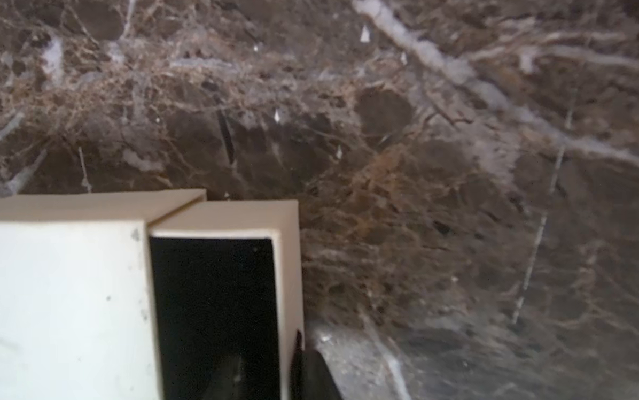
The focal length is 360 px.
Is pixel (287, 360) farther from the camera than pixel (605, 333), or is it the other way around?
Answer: Pixel (605, 333).
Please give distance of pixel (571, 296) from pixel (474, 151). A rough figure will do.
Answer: 0.05 m.
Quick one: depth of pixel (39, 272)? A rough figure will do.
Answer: 0.09 m.
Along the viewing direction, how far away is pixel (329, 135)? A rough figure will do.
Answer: 0.11 m.
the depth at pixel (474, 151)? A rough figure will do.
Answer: 0.11 m.
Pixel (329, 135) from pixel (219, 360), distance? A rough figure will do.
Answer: 0.07 m.
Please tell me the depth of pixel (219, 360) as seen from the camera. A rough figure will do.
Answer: 0.10 m.
